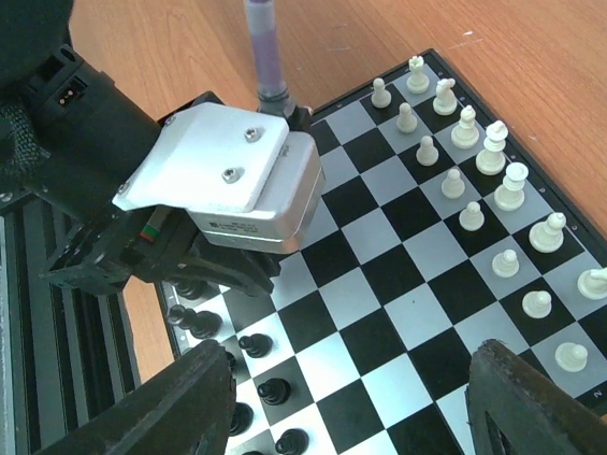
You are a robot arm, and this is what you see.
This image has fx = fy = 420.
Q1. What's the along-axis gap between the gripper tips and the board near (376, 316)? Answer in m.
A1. 0.142 m.

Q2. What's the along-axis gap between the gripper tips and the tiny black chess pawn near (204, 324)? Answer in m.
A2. 0.144 m.

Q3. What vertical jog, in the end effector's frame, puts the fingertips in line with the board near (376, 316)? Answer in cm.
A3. 10.4 cm down.

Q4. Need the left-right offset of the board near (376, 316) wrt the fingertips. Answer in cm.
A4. 1.7 cm to the right.

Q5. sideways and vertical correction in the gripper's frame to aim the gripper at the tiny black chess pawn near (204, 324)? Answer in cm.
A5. 9.6 cm to the left and 11.4 cm down.

